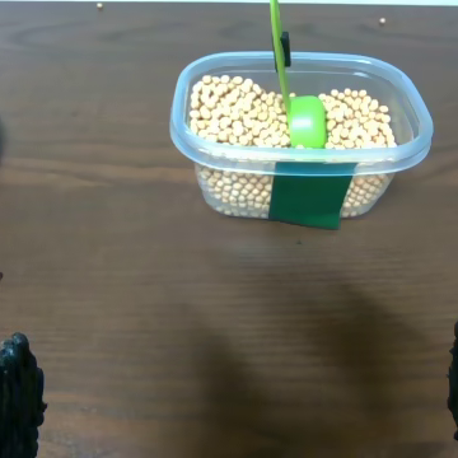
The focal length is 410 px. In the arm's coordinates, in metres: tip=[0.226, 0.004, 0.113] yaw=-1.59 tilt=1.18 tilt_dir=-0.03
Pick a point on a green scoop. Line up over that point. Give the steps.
Green scoop: pixel (305, 121)
Going straight down, the gripper lands: below the picture
Error right in the picture ~ 0.048 m
Error up in the picture ~ 0.204 m
Picture right, in the arm's axes = (cos(yaw), sin(yaw)) = (cos(-1.59), sin(-1.59)) = (-0.019, -1.000)
Picture up, in the arm's axes = (-sin(yaw), cos(yaw)) = (1.000, -0.019)
Move = error right * picture right + error up * picture up = 0.048 * (-0.019, -1.000) + 0.204 * (1.000, -0.019) = (0.203, -0.052) m
New position = tip + move = (0.226, 0.004) + (0.203, -0.052) = (0.429, -0.048) m
Length of the move = sqrt(0.203**2 + (-0.052)**2) = 0.210 m
Lined up already (within 0.02 m)? 0.210 >= 0.02, so no
